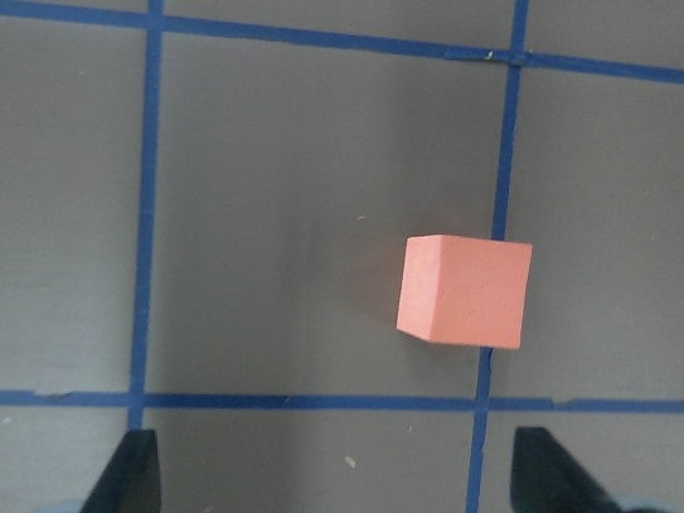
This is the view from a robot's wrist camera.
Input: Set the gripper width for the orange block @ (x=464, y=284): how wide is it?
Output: approx. 7.7 centimetres
